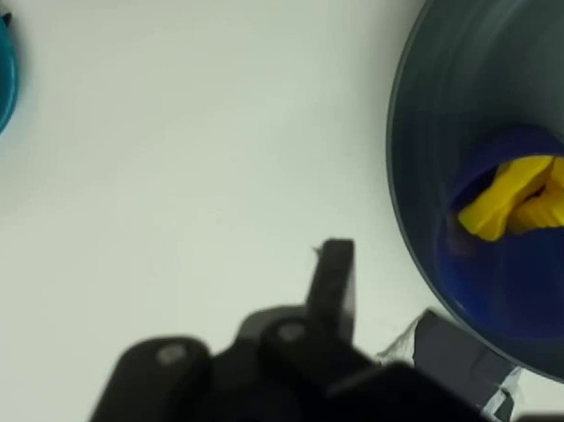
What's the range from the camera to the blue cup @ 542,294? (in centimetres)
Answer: About 26.6 cm.
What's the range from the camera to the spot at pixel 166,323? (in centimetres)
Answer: About 38.8 cm.
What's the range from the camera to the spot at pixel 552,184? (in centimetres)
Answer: About 27.3 cm.
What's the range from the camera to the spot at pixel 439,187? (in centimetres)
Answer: About 30.8 cm.
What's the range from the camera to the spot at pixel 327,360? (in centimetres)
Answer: About 11.0 cm.
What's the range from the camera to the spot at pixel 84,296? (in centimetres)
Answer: About 39.0 cm.
